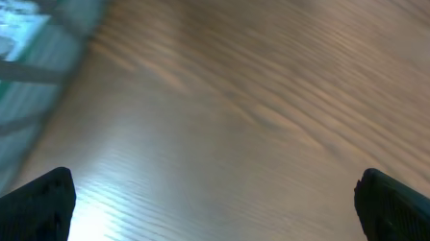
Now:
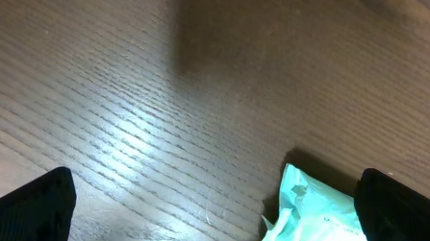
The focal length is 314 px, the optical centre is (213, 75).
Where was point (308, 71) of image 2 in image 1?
[231, 163]
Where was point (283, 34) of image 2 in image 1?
[215, 143]
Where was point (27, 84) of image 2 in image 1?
hidden
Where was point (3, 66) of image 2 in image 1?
hidden
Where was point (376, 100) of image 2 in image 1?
[272, 176]
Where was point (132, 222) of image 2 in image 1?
out of view
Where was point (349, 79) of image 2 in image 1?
[255, 165]
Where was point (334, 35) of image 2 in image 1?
[243, 141]
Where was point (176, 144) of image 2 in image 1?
[156, 218]
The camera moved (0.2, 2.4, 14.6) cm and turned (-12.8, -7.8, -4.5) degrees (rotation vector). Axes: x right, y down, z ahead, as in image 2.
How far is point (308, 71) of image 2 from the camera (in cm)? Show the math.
Match in image 1: (231, 163)
Lens distortion: small
Corrected for the turn = (231, 163) rotated by (12.8, 7.8, 4.5) degrees = (269, 94)
Shift in x = 269 - 308 = -39 px
Pixels from centre = 269 - 213 = 56 px
Depth = (focal length · move right - pixels from centre · move ahead) / shift = (314 · 0.2 - 56 · 14.6) / (-39) = (62.8 - 817.6) / (-39) = -754.8 / (-39) = 19.4 cm
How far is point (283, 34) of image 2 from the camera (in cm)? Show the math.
Match in image 1: (215, 143)
Lens distortion: small
Corrected for the turn = (215, 143) rotated by (12.8, 7.8, 4.5) degrees = (255, 74)
Shift in y = 74 - 34 = 40 px
Pixels from centre = 74 - 75 = -1 px
Depth = (focal length · move down - pixels from centre · move ahead) / shift = (314 · 2.4 - (-1) · 14.6) / 40 = (753.6 - (-14.6)) / 40 = 768.2 / 40 = 19.2 cm
